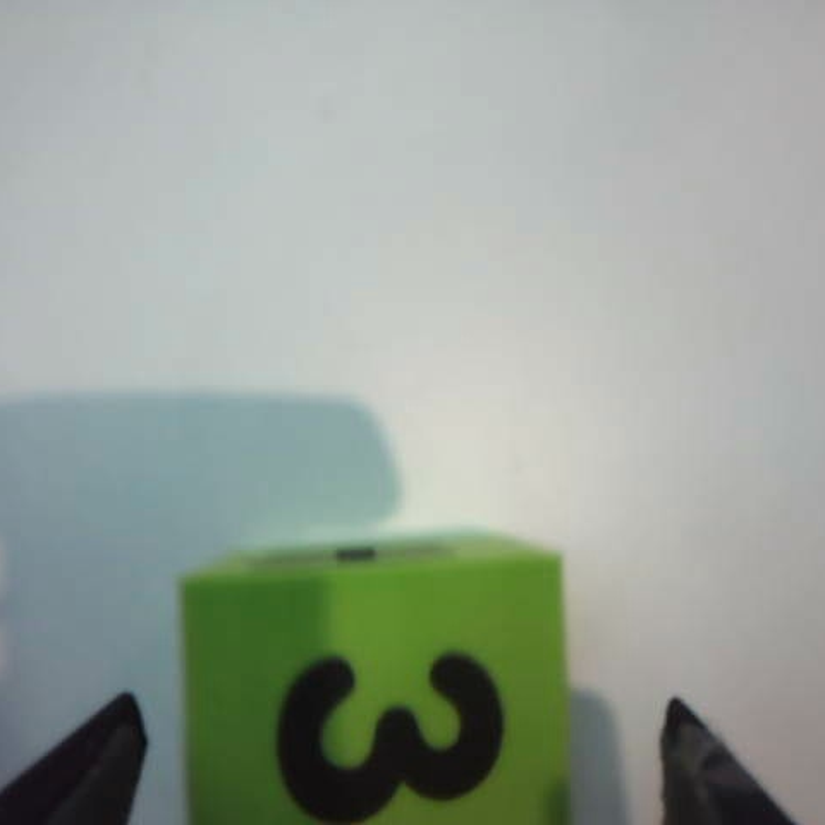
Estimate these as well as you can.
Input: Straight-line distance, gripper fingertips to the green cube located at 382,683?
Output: 0.9 cm away.
